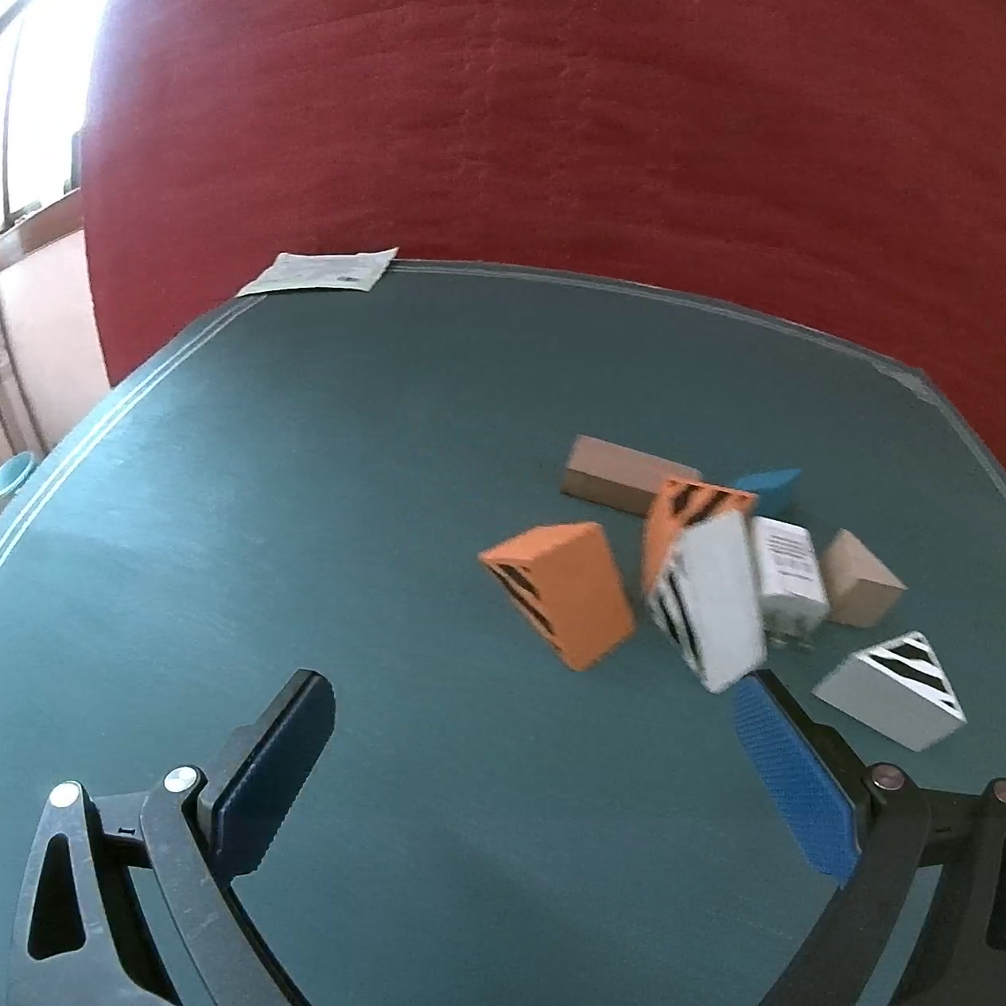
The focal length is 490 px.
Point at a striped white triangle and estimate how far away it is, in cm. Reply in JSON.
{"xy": [893, 701], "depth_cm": 13.0}
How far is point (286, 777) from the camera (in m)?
0.078
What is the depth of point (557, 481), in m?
0.220
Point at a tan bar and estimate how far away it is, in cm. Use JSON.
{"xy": [623, 474], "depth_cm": 20.2}
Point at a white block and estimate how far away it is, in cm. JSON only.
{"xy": [718, 605], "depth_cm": 15.1}
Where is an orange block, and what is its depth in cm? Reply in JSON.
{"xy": [563, 593], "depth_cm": 15.4}
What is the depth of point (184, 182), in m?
0.383
